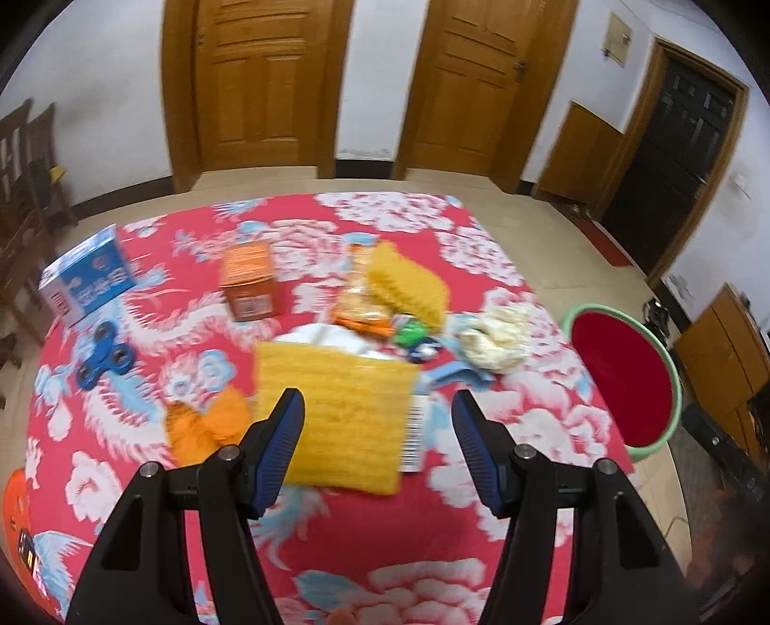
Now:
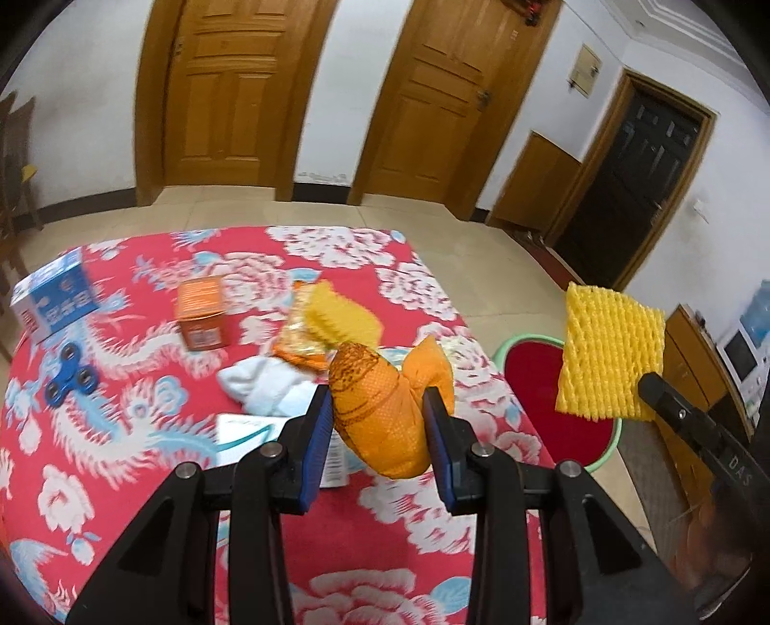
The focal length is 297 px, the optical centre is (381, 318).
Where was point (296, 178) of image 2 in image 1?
[338, 155]
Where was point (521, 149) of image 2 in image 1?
[562, 120]
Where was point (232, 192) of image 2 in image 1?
[272, 172]
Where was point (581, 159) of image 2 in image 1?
[623, 130]
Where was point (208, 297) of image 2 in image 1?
[256, 262]
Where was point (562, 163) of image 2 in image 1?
[604, 134]
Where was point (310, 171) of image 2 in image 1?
[351, 148]
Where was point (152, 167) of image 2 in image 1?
[187, 155]
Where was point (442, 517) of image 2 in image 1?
hidden
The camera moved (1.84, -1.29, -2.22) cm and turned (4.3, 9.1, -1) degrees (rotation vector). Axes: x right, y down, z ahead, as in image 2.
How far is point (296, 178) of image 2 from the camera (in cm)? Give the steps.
In image 1: (338, 155)
Lens distortion: too large to triangulate
Estimated depth ≈ 153.6 cm
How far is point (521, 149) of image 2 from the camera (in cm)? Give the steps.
In image 1: (562, 120)
Lens distortion: too large to triangulate
Estimated depth ≈ 176.1 cm
